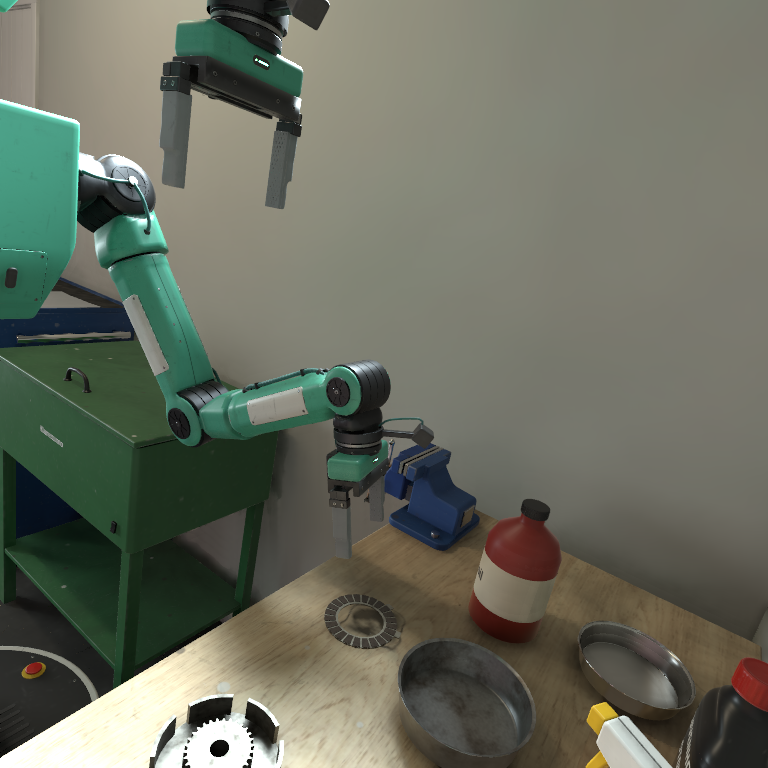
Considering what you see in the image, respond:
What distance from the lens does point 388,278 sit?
1.315 m

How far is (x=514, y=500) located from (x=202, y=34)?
1.043 meters

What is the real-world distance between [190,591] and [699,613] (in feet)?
4.608

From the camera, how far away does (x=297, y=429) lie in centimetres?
155.8

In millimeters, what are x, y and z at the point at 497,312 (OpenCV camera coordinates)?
(250, -158, 1165)

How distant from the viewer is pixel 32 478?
183.6 cm

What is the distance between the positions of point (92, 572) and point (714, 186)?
1922 mm

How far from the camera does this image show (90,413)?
124.6 centimetres

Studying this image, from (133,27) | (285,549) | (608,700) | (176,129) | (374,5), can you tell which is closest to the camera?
(176,129)

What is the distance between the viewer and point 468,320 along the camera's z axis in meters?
1.207

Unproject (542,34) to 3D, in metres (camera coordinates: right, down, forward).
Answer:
(0.313, -0.690, 1.043)

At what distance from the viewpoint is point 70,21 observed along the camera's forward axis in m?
1.971

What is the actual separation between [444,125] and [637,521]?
3.080 ft

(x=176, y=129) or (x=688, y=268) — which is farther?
(x=688, y=268)

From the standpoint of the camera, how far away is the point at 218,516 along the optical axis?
4.709 feet

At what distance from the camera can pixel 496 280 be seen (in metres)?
1.158

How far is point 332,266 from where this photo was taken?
1.410m

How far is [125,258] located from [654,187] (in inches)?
37.05

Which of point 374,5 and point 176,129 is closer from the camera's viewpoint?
point 176,129

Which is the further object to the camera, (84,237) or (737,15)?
(84,237)

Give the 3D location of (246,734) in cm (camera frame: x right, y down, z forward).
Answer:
(-13.6, 34.7, 52.3)

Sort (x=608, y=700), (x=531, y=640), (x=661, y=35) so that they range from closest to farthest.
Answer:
(x=608, y=700)
(x=531, y=640)
(x=661, y=35)

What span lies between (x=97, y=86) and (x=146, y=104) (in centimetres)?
32.1
